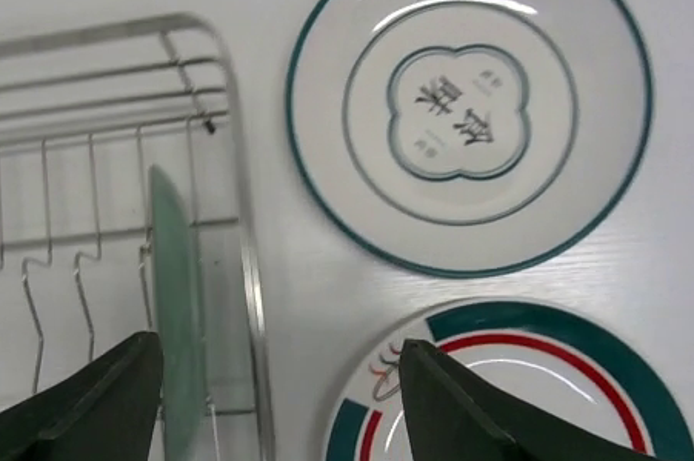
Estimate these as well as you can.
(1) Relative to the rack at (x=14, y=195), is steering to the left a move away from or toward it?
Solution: toward
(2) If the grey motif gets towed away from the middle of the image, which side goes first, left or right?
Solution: right
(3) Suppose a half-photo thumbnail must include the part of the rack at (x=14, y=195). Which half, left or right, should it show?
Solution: left
